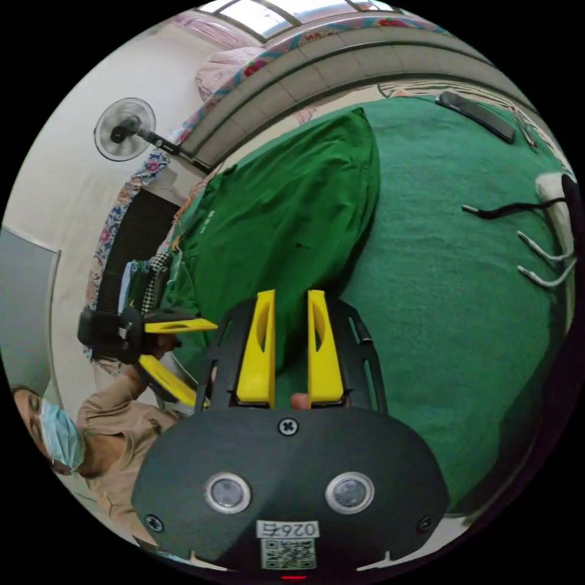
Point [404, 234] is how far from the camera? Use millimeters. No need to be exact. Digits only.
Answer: 191
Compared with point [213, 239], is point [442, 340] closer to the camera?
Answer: yes
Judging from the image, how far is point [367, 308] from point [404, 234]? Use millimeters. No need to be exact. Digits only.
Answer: 111
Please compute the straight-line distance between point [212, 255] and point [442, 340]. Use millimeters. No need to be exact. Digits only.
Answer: 545
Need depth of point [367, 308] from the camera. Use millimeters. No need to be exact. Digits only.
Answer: 200
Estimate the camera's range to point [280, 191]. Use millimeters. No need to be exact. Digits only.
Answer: 343
